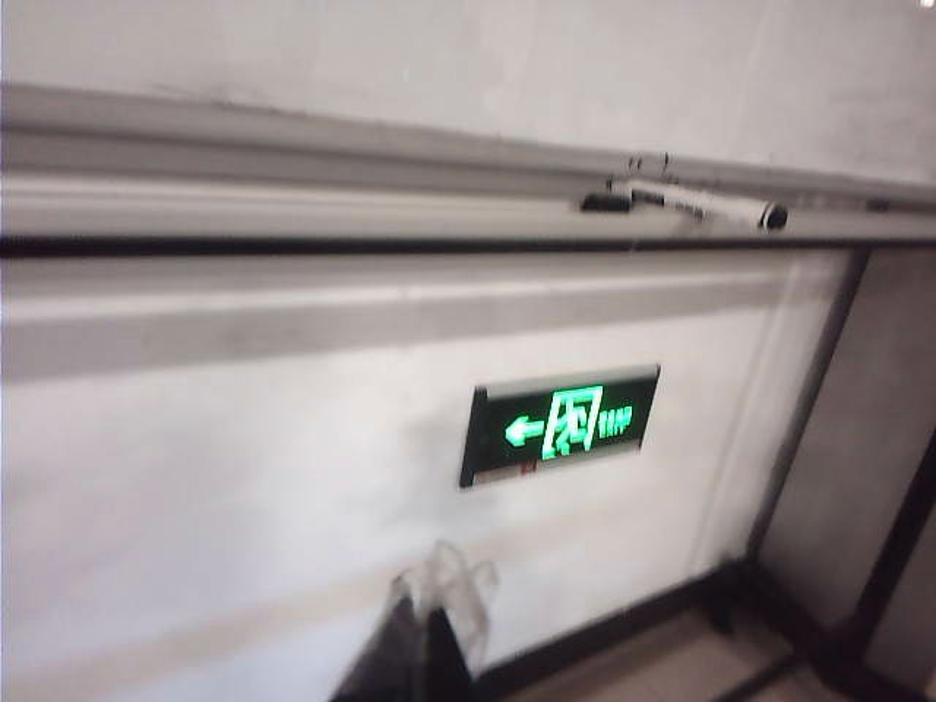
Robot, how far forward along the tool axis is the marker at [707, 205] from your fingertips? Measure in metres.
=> 0.360 m
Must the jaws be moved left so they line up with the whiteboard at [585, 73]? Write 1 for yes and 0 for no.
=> 0
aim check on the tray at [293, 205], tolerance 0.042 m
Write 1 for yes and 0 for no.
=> 0
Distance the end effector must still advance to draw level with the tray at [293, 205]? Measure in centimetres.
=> 26.7 cm
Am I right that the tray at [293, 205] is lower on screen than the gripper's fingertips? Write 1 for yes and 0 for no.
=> 0
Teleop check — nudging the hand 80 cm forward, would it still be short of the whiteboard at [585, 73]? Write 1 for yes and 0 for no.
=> 0
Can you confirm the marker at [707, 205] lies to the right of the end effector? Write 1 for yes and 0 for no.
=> 1
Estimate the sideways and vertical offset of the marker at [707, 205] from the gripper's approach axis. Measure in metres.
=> 0.152 m right and 0.046 m down
